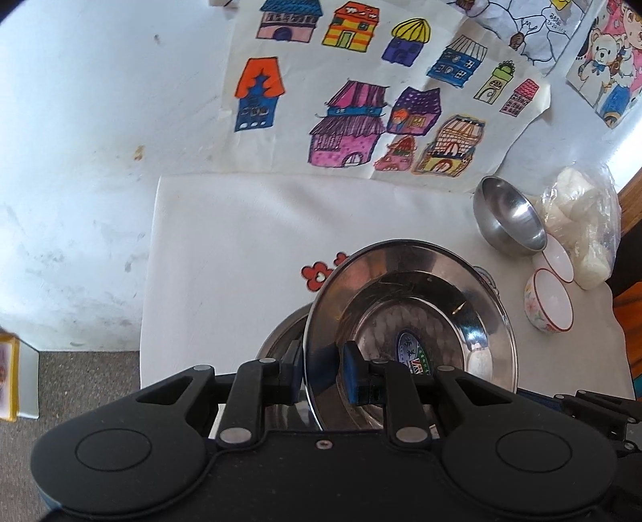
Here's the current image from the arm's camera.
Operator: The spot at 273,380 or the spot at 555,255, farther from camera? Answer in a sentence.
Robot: Between the spot at 273,380 and the spot at 555,255, the greater distance from the camera belongs to the spot at 555,255.
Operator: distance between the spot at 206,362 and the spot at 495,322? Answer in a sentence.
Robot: In the real scene, the spot at 206,362 and the spot at 495,322 are separated by 203 millimetres, point to point.
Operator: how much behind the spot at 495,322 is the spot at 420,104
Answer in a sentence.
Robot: The front-to-back separation from the spot at 495,322 back to the spot at 420,104 is 83 millimetres.
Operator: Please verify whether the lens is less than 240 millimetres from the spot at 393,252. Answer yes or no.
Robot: Yes
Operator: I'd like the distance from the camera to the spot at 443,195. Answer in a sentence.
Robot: In this image, the depth of the spot at 443,195 is roughly 370 millimetres.
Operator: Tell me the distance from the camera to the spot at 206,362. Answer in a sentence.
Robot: Seen from the camera, the spot at 206,362 lies at a depth of 197 millimetres.
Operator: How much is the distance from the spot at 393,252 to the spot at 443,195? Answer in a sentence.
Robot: The real-world distance between the spot at 393,252 and the spot at 443,195 is approximately 248 millimetres.
